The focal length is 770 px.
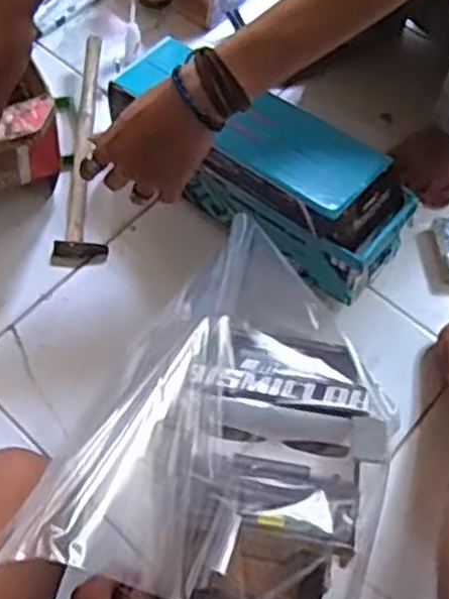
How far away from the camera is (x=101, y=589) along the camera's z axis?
63.0 cm

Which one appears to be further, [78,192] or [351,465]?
[78,192]

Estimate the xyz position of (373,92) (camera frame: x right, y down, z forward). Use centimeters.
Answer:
(20.7, -29.0, 108.0)

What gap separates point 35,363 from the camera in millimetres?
880

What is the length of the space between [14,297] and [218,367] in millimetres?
490

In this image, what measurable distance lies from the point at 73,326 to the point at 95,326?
0.086 feet

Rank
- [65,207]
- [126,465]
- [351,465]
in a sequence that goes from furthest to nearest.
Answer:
[65,207] → [351,465] → [126,465]

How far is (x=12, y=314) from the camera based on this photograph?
889 mm

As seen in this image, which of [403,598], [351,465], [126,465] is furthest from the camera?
[403,598]

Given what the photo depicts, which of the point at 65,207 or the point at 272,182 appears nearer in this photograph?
the point at 272,182

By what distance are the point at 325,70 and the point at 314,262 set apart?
0.388 m

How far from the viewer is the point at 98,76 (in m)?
1.003

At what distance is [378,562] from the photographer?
0.802m

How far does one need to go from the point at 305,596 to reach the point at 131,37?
78.4cm

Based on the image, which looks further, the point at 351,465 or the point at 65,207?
the point at 65,207

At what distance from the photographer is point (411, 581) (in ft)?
2.609

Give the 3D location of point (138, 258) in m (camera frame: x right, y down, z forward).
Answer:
(-0.105, -0.050, 0.940)

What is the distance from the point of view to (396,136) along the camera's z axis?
42.49 inches

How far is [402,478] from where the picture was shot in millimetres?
842

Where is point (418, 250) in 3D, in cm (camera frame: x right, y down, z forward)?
(23.0, -6.1, 96.1)

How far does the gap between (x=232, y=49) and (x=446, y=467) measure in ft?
1.611

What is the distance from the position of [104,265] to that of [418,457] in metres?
0.403

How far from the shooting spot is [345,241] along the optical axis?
0.810 m
